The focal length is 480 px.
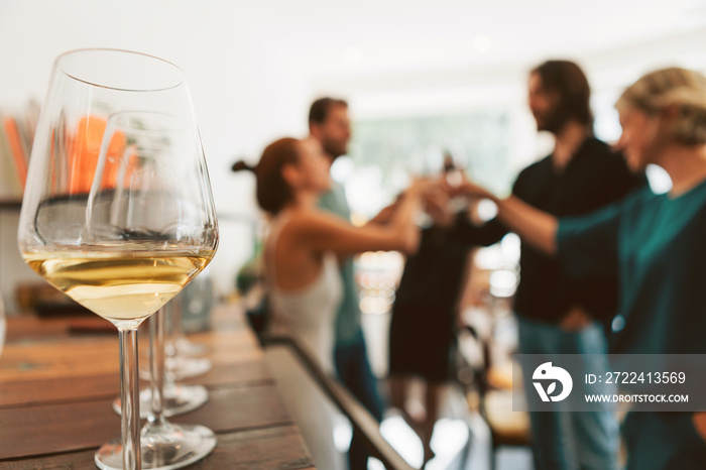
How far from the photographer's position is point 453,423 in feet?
9.89

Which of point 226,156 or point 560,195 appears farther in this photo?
point 226,156

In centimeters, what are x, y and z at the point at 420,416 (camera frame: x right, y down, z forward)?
(43, 117, 309)

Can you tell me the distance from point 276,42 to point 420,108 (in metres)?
2.31

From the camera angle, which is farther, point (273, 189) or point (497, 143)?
point (497, 143)

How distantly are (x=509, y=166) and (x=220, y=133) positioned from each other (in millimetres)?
4512

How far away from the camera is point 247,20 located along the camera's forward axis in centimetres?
375

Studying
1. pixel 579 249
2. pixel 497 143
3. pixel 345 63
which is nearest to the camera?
pixel 579 249

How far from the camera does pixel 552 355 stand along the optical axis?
1.68 meters

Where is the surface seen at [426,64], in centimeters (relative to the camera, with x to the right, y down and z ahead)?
(83, -195, 543)

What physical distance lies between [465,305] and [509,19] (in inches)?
118

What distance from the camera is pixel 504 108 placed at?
618 cm

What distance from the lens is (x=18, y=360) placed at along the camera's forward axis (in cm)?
85

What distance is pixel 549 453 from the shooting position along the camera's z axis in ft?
5.51

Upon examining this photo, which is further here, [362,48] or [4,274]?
[362,48]

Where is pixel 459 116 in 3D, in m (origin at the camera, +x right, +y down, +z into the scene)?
(1.42, -1.58, 6.37)

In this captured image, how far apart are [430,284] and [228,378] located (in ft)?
5.52

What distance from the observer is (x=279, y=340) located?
1263 mm

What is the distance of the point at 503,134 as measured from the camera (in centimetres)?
631

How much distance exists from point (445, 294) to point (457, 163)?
2.21ft

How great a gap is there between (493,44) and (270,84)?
238 cm

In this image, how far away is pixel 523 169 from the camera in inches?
80.0

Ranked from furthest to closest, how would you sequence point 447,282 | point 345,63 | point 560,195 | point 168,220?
point 345,63 → point 447,282 → point 560,195 → point 168,220
